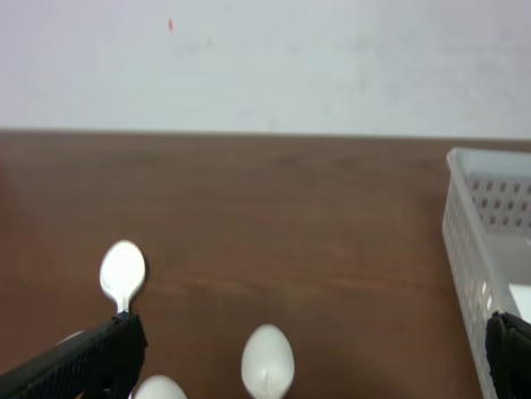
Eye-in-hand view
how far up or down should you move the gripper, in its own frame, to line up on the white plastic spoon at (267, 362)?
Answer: 14.8cm down
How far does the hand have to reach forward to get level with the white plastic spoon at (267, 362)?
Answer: Around 11.6cm
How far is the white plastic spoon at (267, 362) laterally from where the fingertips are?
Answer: 3.1cm left
